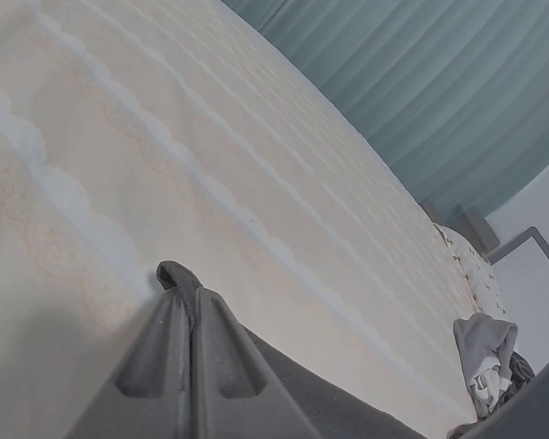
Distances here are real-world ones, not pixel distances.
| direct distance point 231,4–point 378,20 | 72.5 cm. |
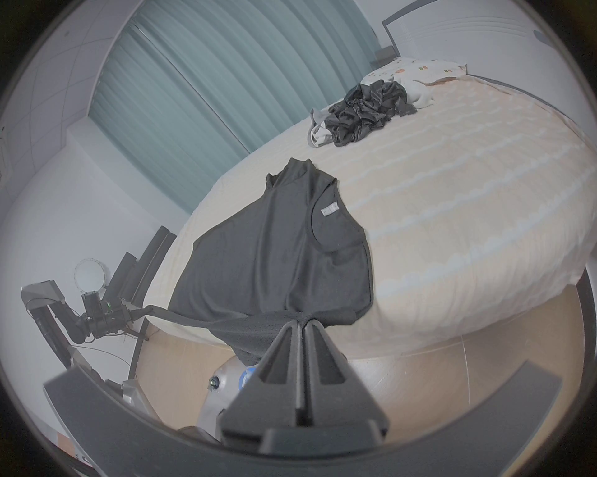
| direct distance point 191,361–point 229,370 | 84.0 cm. |
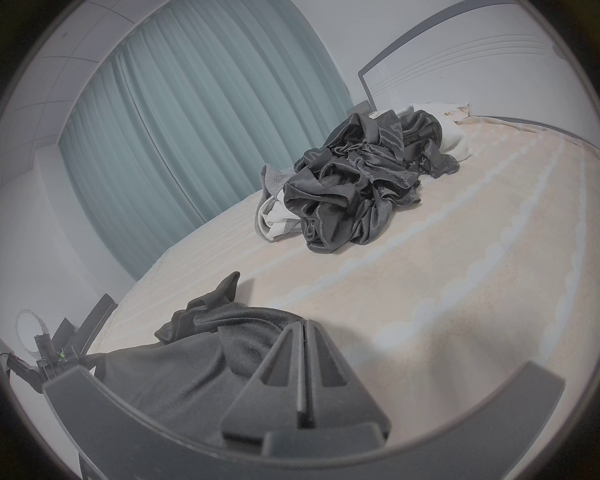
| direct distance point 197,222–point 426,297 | 173.5 cm. |
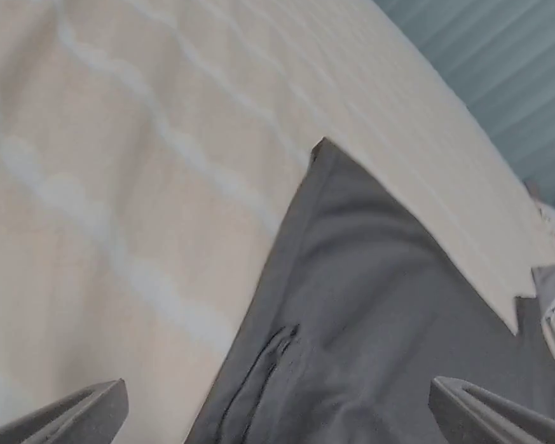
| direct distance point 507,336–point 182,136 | 42.8 cm. |
